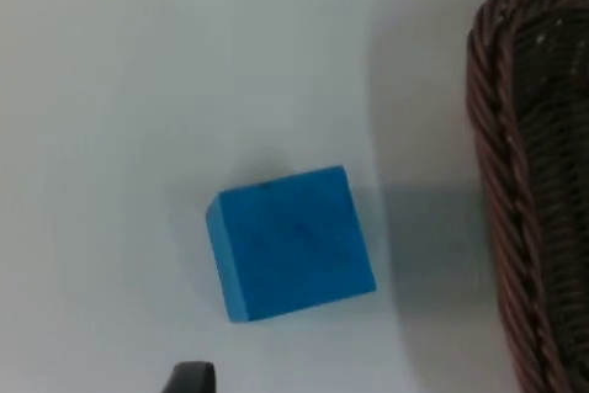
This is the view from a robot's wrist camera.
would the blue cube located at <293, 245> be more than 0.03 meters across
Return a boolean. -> True
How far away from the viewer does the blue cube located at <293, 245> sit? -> Close to 0.273 meters.
